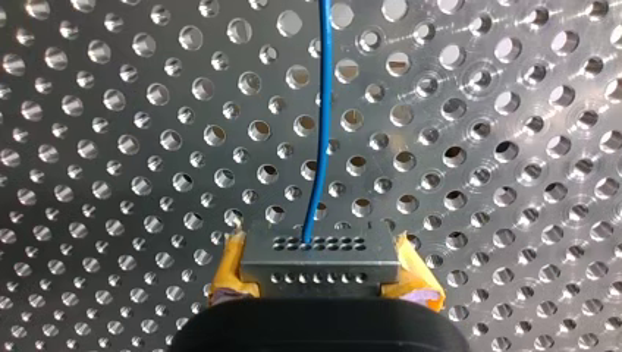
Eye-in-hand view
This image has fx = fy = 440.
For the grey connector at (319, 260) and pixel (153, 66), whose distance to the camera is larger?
pixel (153, 66)
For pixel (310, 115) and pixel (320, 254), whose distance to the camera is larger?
pixel (310, 115)
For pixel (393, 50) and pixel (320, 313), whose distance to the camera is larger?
pixel (393, 50)
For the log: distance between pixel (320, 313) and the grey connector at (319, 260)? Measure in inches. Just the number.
1.3
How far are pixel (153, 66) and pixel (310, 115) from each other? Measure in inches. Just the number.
2.7
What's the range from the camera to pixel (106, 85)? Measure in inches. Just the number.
7.4
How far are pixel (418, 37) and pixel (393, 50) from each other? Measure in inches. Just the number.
0.4
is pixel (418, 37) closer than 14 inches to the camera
yes
